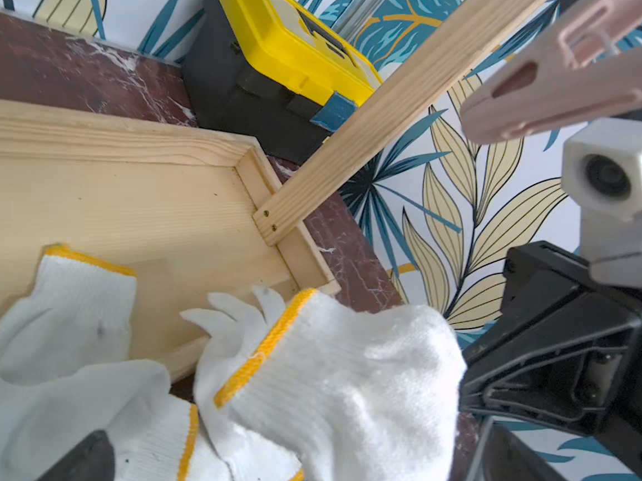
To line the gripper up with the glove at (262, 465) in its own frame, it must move 22.5cm down.
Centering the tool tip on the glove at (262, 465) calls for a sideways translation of 3.0cm to the left.
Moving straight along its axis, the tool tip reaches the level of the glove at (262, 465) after 13.9cm.
